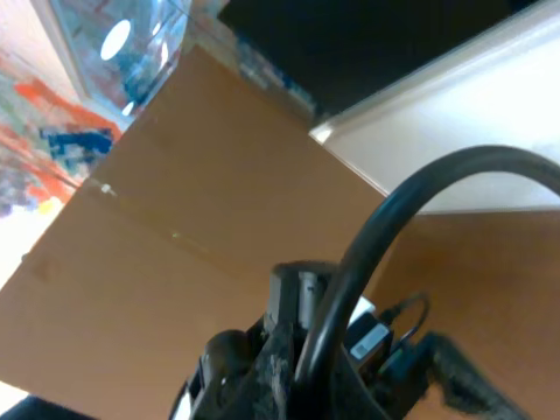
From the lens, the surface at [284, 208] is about 98.4 centimeters away.
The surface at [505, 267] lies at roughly 73.4 centimeters from the camera.
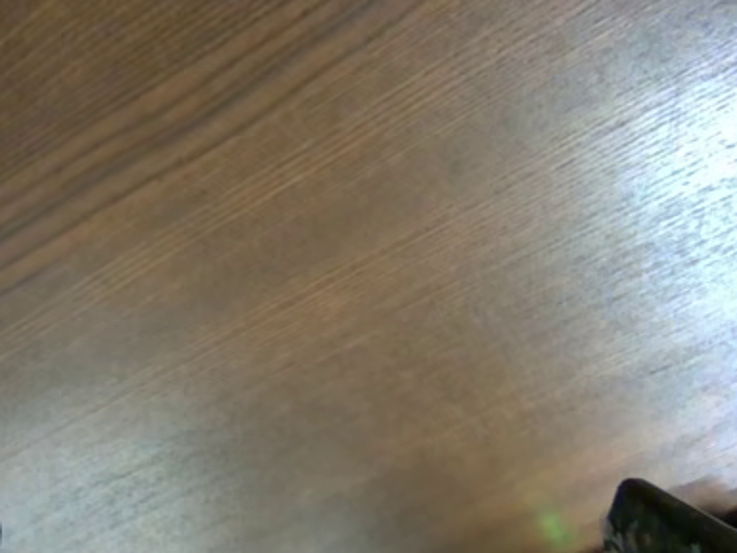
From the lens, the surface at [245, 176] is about 23.2 centimeters away.
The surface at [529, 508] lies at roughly 33.6 centimeters from the camera.
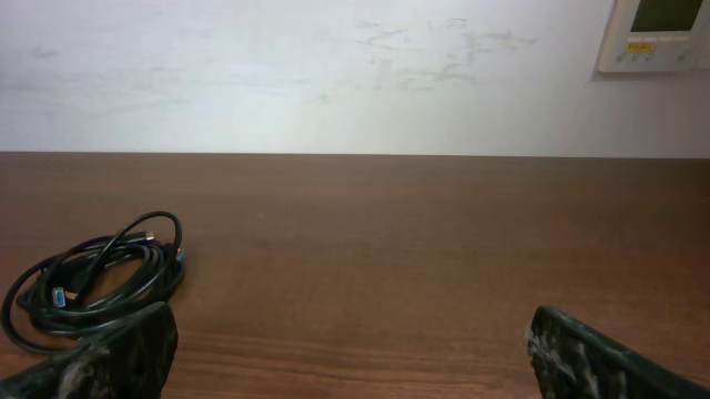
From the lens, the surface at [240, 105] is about 60.2 centimeters away.
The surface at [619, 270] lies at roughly 36.1 centimeters from the camera.
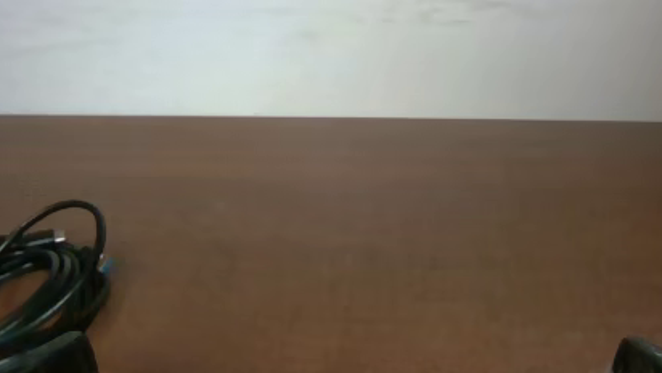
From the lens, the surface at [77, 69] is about 63.5 centimeters away.
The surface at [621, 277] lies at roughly 36.6 centimeters from the camera.
